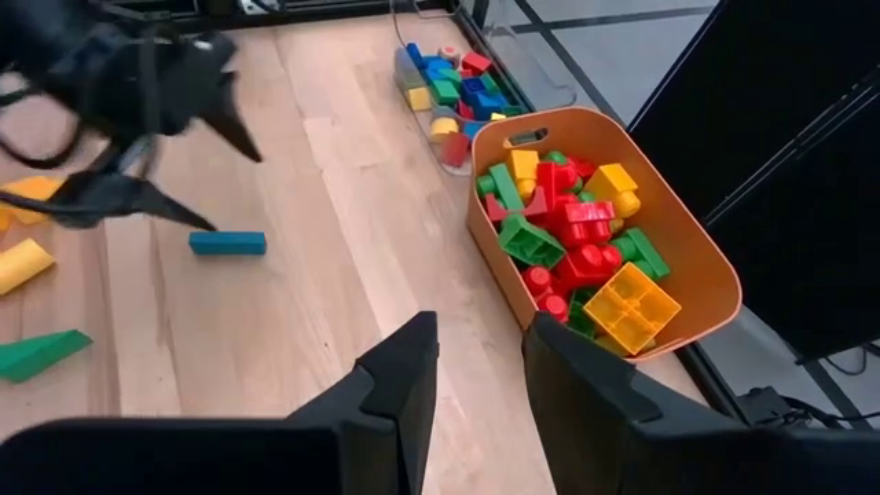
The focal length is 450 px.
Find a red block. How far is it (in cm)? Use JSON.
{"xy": [475, 62], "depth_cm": 66.8}
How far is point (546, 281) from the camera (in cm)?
43.5
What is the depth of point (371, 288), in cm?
48.1
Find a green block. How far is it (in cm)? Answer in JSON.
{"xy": [530, 245], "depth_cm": 45.1}
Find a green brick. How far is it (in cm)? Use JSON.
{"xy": [637, 249], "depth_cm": 48.5}
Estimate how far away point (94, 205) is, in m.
0.282
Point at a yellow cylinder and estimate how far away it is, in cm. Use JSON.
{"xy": [25, 259], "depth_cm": 41.1}
